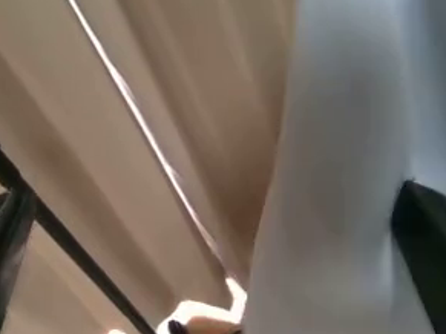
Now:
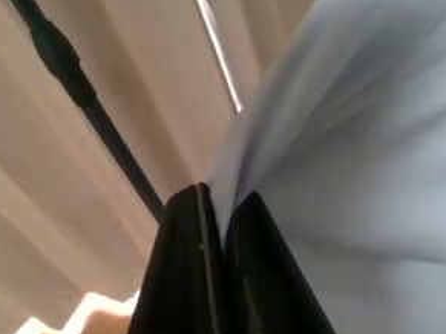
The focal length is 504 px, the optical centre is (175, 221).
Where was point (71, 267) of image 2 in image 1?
out of view
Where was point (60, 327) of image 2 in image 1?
out of view
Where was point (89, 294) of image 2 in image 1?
out of view
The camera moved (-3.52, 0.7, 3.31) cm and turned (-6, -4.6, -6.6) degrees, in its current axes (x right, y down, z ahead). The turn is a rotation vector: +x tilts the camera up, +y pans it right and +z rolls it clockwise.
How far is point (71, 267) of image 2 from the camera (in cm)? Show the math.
In image 1: out of view, so can't triangulate
Depth ≈ 114.8 cm
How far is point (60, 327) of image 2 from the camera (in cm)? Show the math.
In image 1: out of view, so can't triangulate
Depth ≈ 133.0 cm
